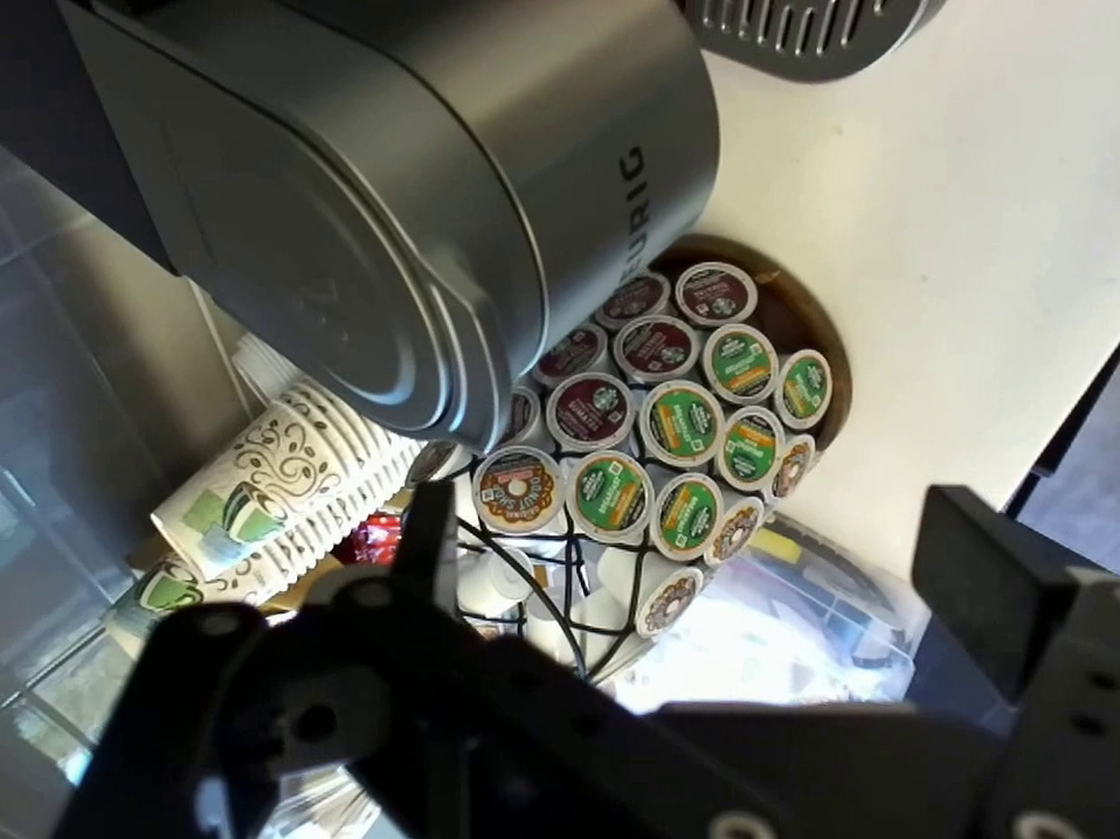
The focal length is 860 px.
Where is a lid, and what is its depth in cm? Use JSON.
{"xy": [717, 288], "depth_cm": 54.7}
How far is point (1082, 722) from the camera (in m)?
0.09
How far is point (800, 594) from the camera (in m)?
0.67
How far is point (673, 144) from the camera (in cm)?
26.5
